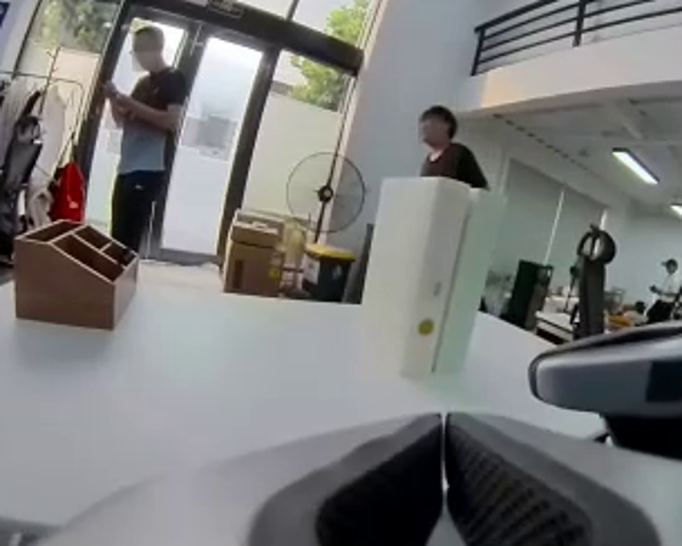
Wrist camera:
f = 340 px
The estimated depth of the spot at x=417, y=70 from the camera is 3415 mm.
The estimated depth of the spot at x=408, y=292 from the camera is 520 mm.
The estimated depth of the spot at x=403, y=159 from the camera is 3656 mm.
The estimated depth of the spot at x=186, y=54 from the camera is 2979 mm.
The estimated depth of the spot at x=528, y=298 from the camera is 4319 mm.
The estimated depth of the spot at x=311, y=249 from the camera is 3098 mm.
